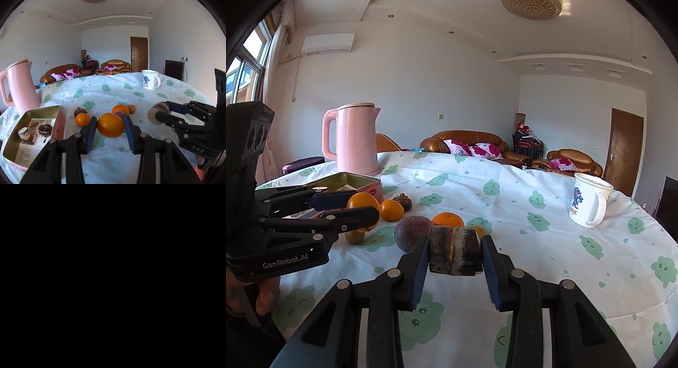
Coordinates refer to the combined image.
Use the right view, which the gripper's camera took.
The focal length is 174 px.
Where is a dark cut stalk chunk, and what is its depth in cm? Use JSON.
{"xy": [455, 252], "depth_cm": 10.8}
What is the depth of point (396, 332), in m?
0.046
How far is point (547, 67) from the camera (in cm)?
285.0
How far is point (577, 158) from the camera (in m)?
2.904
